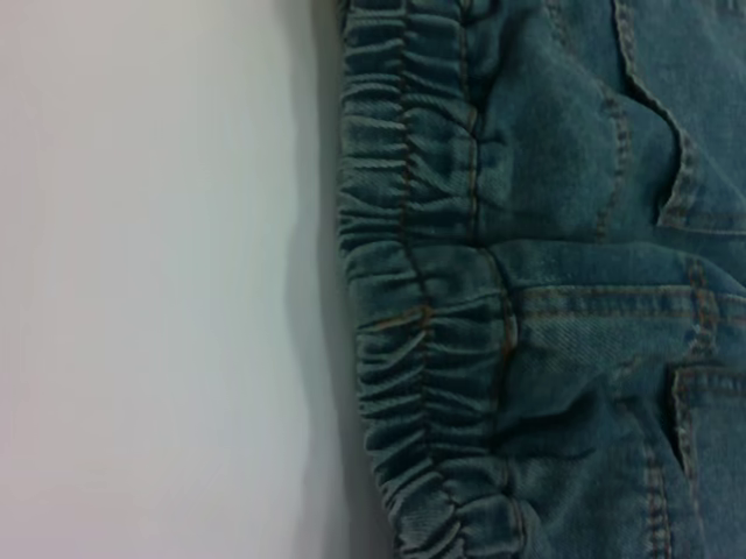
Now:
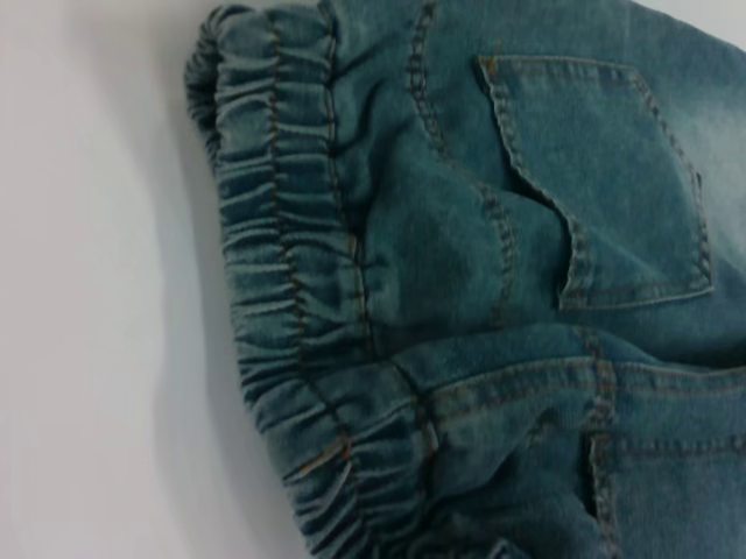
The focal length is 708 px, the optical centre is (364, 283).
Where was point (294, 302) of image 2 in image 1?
[404, 163]
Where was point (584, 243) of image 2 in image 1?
[693, 160]
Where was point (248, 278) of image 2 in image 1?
[363, 132]
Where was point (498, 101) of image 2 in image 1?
[620, 6]
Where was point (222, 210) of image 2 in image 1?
[347, 59]
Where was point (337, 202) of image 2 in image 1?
[462, 72]
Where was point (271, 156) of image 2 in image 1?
[404, 11]
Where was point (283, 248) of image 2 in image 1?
[402, 108]
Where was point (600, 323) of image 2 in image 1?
[695, 247]
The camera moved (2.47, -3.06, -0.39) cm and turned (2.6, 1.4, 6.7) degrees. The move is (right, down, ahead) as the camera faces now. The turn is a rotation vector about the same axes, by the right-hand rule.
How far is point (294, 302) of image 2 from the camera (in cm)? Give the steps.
Match in image 1: (404, 163)
Lens distortion: small
Without the rotation = (404, 163) rotated by (-2.6, -1.4, -6.7) degrees = (374, 193)
Disparity in y = 193 - 302 = -109 px
Pixels from centre = 193 - 283 = -90 px
Depth = (focal length * move down - pixels from centre * move ahead) / disparity = (708 * (-3.06) - (-90) * (-0.39)) / (-109) = (-2166.48 - 35.1) / (-109) = -2201.58 / (-109) = 20.2 cm
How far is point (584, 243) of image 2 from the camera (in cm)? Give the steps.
Match in image 1: (693, 160)
Lens distortion: small
Without the rotation = (693, 160) rotated by (-2.6, -1.4, -6.7) degrees = (655, 158)
Disparity in y = 158 - 243 = -85 px
Pixels from centre = 158 - 283 = -125 px
Depth = (focal length * move down - pixels from centre * move ahead) / disparity = (708 * (-3.06) - (-125) * (-0.39)) / (-85) = (-2166.48 - 48.75) / (-85) = -2215.23 / (-85) = 26.1 cm
